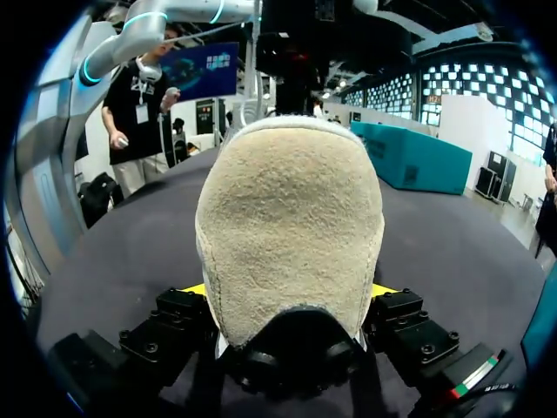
Operator: depth from camera for point 424,239
Measure in millimetres.
Robot: 203 mm
Operator: Of point 251,198 and point 178,183, which sits deeper in the scene?
Robot: Point 178,183
Operator: Estimate depth: point 203,311. Measure in millimetres.
Robot: 71 mm
Operator: Along the viewing direction, how far away is point 143,194, in millimetres?
Robot: 323 mm
Operator: What's the distance from my viewpoint to point 345,288, in millimetres?
Robot: 61 mm
Operator: Need depth of point 423,232 from the camera. Measure in millimetres.
Robot: 218 mm
